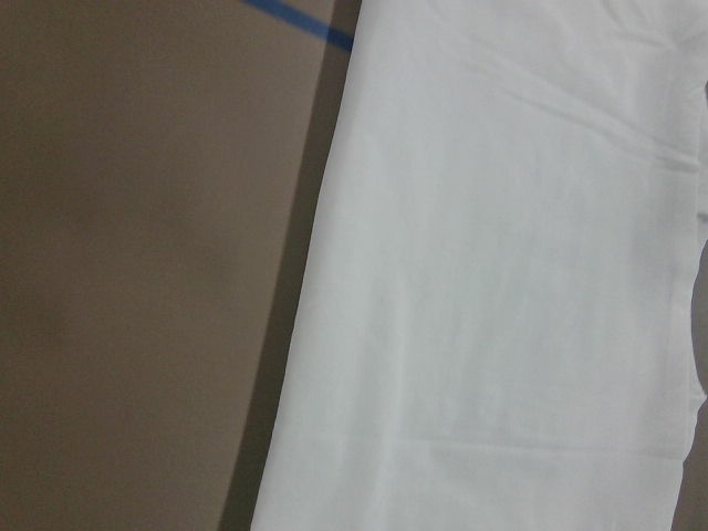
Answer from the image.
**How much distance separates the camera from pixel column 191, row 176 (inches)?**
9.6 in.

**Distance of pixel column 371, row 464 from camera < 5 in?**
Nope.

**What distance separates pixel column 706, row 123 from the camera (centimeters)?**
41.8 cm.

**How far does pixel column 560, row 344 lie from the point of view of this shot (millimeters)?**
342 mm.

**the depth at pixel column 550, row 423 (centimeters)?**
33.7 cm.

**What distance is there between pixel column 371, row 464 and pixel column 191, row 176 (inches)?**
6.9 in.

